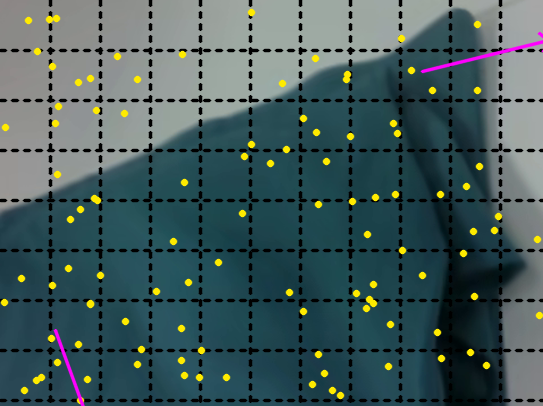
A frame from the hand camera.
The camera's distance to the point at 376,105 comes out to 33 cm.
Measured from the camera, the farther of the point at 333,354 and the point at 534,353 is the point at 333,354.
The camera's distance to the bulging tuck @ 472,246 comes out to 25 cm.
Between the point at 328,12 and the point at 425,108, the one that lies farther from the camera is the point at 328,12.
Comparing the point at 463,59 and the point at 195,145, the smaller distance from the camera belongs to the point at 463,59.
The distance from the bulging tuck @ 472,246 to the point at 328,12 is 21 cm.
